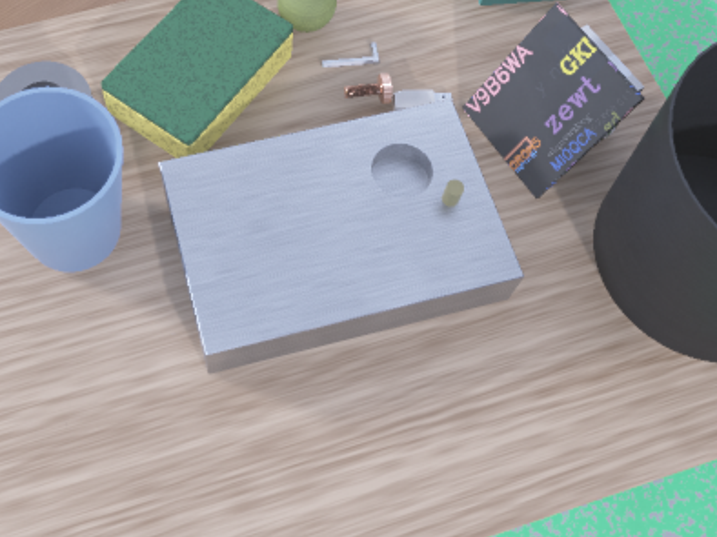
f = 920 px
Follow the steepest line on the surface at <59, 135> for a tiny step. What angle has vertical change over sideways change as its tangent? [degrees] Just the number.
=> 82
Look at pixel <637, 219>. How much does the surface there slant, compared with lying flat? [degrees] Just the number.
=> 87
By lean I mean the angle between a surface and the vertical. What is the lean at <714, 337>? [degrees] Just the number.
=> 3
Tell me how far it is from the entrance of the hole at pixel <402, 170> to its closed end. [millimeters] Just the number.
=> 14
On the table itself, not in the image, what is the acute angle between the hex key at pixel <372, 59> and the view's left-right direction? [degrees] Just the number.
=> 8
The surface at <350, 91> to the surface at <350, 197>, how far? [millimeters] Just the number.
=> 93
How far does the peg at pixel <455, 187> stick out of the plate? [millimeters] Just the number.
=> 14
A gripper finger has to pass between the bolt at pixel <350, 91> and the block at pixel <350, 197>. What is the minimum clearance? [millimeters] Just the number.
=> 23
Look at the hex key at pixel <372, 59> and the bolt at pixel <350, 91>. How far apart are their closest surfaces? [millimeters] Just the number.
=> 16
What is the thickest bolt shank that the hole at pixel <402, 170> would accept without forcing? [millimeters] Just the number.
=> 37
